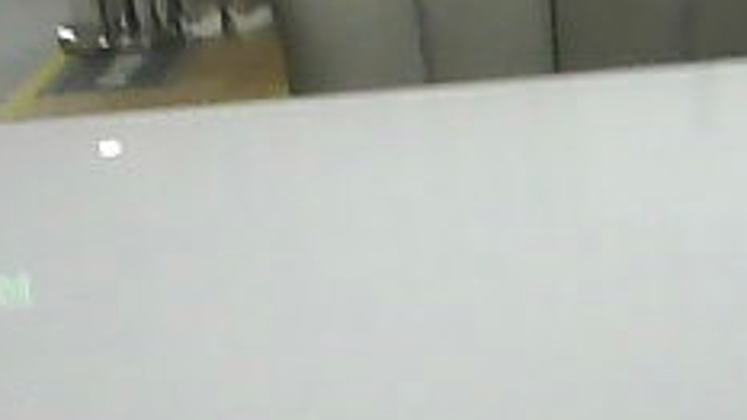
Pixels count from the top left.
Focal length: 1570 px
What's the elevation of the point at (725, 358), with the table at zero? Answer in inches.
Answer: It's 0.0 in up.
